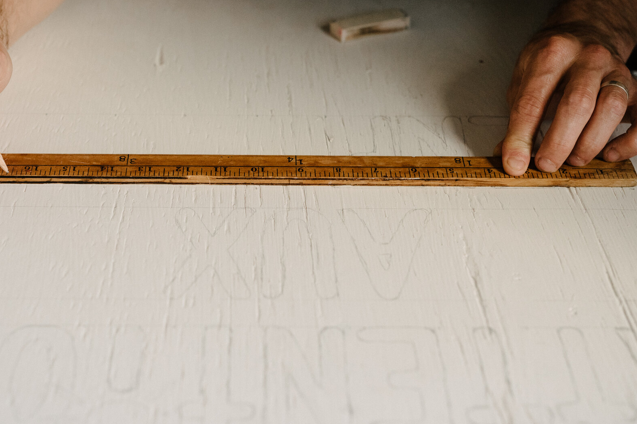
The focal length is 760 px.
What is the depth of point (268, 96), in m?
0.52
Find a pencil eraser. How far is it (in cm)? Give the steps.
Pixel: (370, 24)
Opposite edges: (330, 30), (409, 17)
Size in the image = √((409 − 330)² + (30 − 17)²) = 80 px
True size ≈ 6.2 cm
Distance from the camera = focal length × true size ÷ size in the image = 760 × 6.2 ÷ 80 = 58.9 cm
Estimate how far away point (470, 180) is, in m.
0.46
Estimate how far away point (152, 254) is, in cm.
41.7
